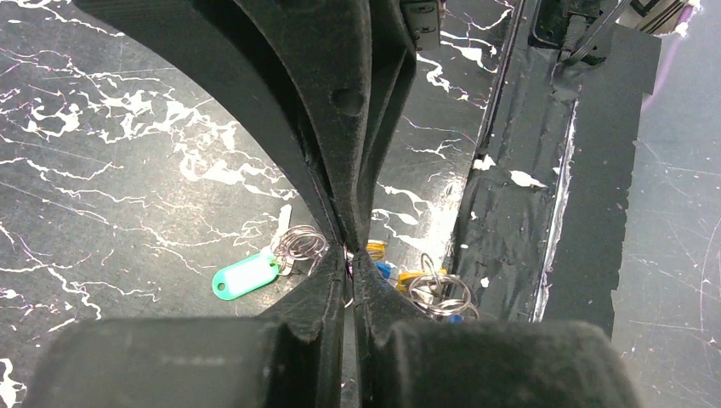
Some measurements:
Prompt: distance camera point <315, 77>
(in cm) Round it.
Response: 8 centimetres, roughly.

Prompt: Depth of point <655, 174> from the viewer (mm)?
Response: That's 296 millimetres.

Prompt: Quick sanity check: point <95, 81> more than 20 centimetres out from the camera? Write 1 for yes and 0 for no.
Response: 1

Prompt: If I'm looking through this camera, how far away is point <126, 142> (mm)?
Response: Approximately 289 millimetres.

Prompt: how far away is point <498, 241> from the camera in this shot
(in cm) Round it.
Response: Point <498, 241> sits about 28 centimetres away.

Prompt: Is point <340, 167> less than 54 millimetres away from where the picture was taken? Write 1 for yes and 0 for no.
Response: 0

